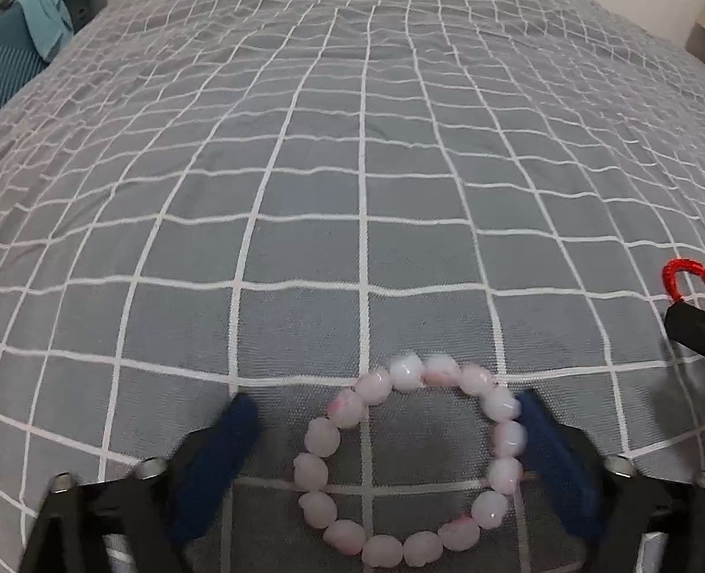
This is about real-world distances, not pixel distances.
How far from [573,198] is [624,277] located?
59 mm

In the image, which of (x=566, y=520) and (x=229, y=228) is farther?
(x=229, y=228)

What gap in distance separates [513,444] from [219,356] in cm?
10.2

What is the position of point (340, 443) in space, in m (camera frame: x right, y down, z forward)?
(-0.004, 0.049, 0.104)

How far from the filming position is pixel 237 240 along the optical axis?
14.7cm

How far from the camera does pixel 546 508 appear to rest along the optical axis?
8.6 cm

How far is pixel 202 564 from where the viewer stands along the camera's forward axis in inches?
3.07

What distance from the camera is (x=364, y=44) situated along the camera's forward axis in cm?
33.1

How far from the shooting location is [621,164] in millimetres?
207

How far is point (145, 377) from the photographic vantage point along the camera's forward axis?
111mm

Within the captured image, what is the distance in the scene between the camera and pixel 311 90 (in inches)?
9.71

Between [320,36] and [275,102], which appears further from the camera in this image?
[320,36]

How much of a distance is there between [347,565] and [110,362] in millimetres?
112

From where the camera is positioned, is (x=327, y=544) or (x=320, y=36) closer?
(x=327, y=544)

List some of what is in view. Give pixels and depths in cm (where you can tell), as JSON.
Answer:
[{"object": "pink bead bracelet", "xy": [410, 458]}, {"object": "grey checked bedspread", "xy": [364, 168], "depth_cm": 18.0}, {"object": "red bracelet", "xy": [696, 283]}, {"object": "teal case", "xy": [2, 58]}]

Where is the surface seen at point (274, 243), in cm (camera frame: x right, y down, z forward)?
(-3.3, -1.8, 14.6)

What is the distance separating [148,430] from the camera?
0.101m

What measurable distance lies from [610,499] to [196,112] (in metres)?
0.315
